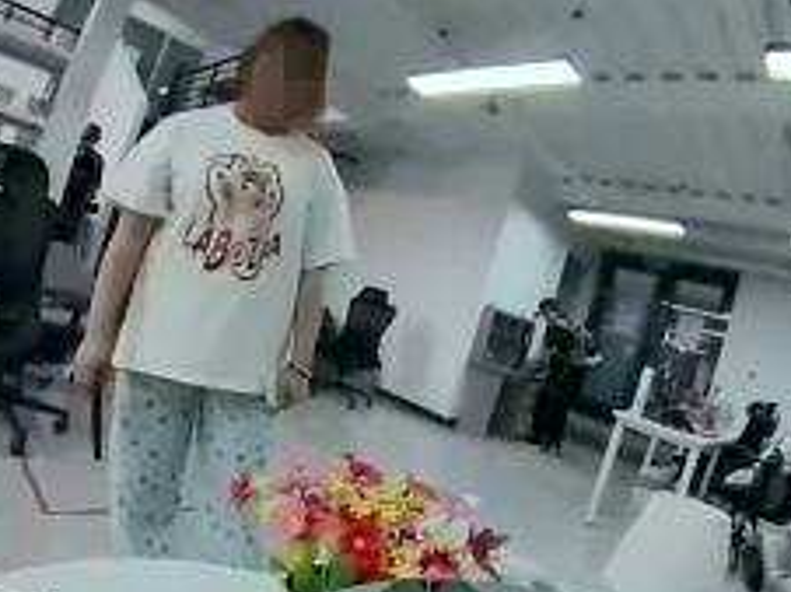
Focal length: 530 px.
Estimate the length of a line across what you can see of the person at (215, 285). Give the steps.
Actual span ≈ 48.6 cm
Endpoints: (101, 264), (322, 305)
Span in pixels = √((322 - 101)² + (305 - 264)²) = 225 px
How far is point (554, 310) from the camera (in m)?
5.19
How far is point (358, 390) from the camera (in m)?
5.00
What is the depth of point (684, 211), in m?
4.55
